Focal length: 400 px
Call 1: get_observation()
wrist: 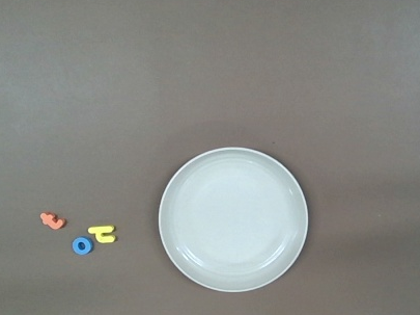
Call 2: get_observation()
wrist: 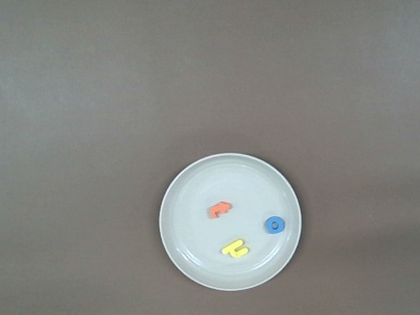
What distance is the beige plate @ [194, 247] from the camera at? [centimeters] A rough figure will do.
59 centimetres
